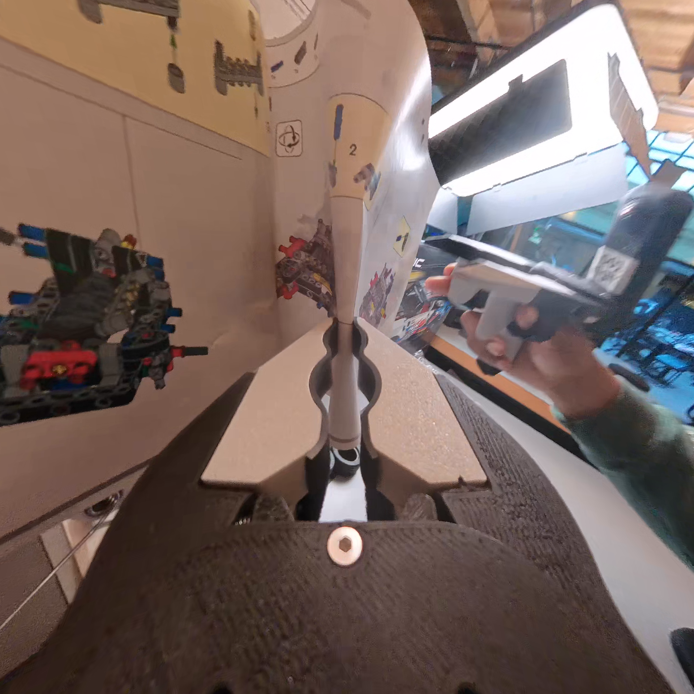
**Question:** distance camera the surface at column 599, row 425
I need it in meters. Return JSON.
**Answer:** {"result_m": 0.283}

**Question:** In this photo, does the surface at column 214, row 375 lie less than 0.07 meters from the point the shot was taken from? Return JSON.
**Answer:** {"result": false}

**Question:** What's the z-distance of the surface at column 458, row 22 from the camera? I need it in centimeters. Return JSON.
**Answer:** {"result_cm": 399.5}

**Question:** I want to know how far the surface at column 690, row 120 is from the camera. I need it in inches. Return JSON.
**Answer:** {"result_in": 135.1}

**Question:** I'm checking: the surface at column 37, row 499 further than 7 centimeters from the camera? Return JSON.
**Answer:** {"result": true}

